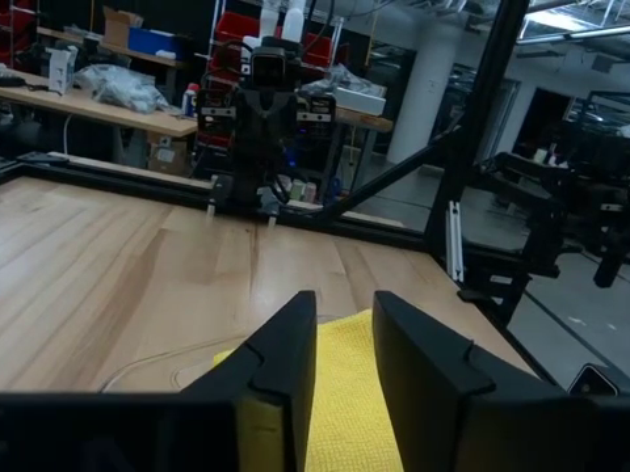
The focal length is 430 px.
- Estimate the camera's range to the spot at pixel (104, 306). Give it in meters. Round it.
- The spot at pixel (104, 306) appears at a camera distance of 0.4m.
- I'd like the distance from the camera to the spot at pixel (176, 33). Give it in meters. Round it.
- From the lens, the spot at pixel (176, 33) is about 2.9m away.
- Which is nearest the camera out of the spot at pixel (400, 88) and the spot at pixel (319, 122)?
- Depth-wise, of the spot at pixel (400, 88) and the spot at pixel (319, 122), the nearer is the spot at pixel (319, 122).
- How far does the spot at pixel (370, 96) lie from the point of view of this shot? Give it in meters. Round it.
- From the viewpoint of this photo, the spot at pixel (370, 96) is 2.5m away.
- What's the distance from my viewpoint to the spot at pixel (276, 55)? Give it in meters. Round it.
- Seen from the camera, the spot at pixel (276, 55) lies at a depth of 0.6m.
